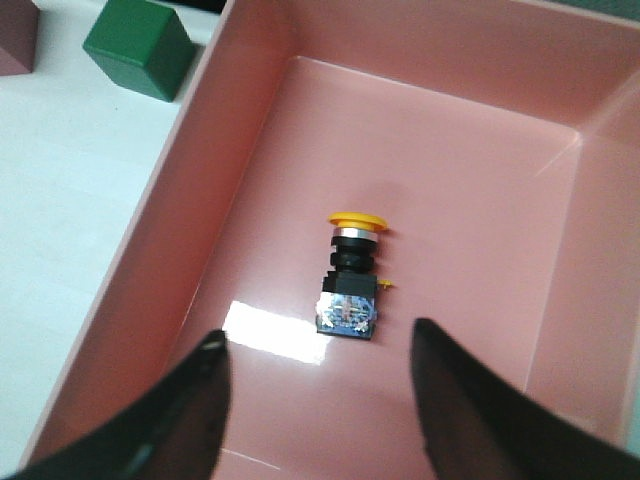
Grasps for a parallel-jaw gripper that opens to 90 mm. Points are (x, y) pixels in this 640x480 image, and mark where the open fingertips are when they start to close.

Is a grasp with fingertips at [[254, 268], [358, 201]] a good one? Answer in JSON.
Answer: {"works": false, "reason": "slips"}

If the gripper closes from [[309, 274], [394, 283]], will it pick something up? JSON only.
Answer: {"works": true}

